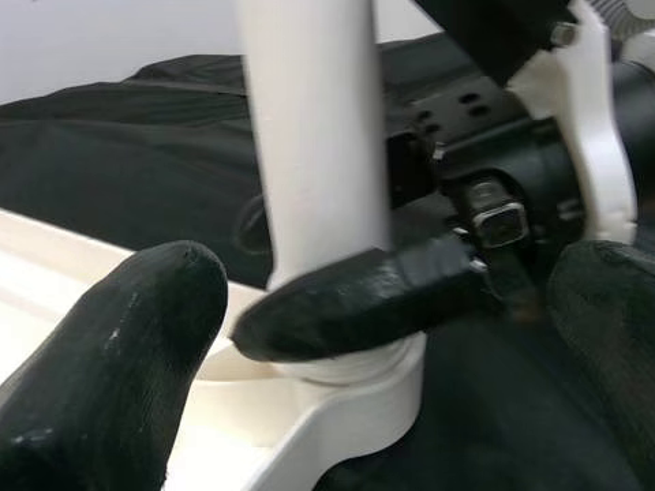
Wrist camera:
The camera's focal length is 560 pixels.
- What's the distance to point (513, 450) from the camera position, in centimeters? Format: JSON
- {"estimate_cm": 22}
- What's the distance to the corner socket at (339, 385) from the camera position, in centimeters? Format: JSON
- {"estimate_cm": 20}
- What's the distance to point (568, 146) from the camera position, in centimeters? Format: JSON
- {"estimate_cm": 15}
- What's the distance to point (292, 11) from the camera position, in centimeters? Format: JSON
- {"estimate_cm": 15}
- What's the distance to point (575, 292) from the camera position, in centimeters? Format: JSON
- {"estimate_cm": 10}
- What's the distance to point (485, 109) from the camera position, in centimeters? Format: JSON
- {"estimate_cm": 17}
